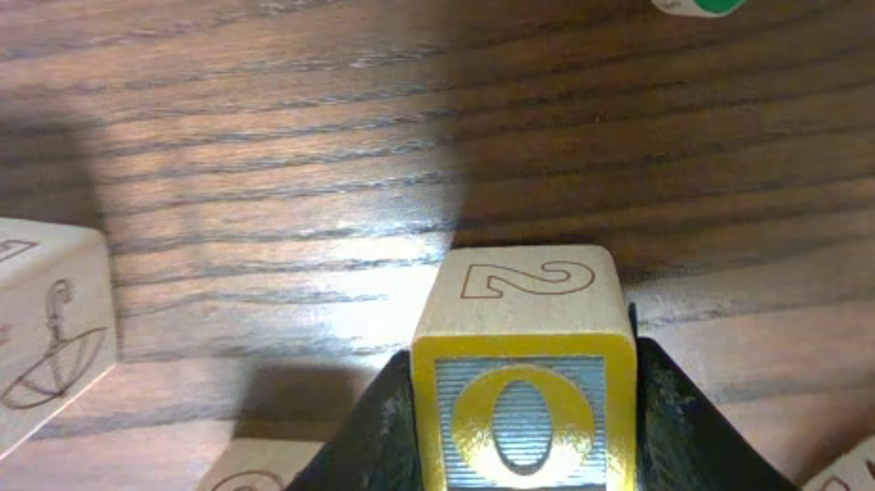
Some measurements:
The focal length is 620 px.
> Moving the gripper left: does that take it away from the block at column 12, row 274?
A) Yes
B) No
B)
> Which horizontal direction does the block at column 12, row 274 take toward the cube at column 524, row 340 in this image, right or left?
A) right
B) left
A)
